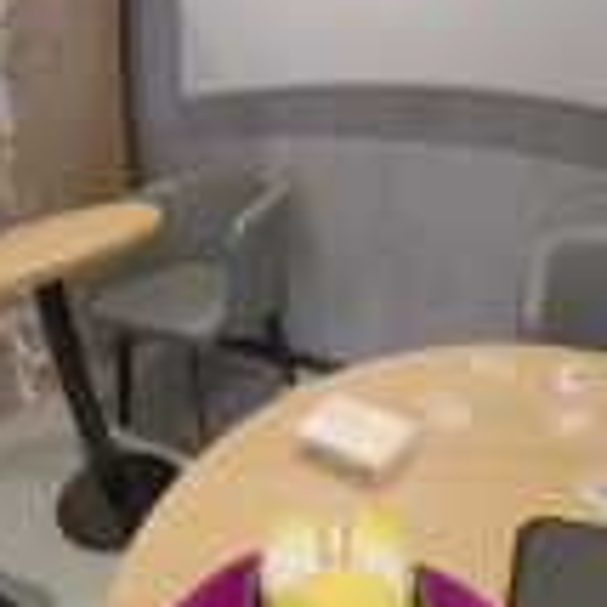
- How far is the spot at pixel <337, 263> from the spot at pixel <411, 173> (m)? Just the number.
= 0.41
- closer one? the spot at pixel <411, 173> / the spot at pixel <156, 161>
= spot at pixel <411, 173>
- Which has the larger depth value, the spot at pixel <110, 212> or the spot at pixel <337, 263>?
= spot at pixel <337, 263>
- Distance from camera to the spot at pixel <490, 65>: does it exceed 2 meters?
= Nope
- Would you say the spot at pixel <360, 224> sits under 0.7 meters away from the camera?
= Nope
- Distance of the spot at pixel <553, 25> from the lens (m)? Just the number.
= 0.96
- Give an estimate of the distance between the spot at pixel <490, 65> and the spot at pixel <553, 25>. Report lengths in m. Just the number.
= 0.21
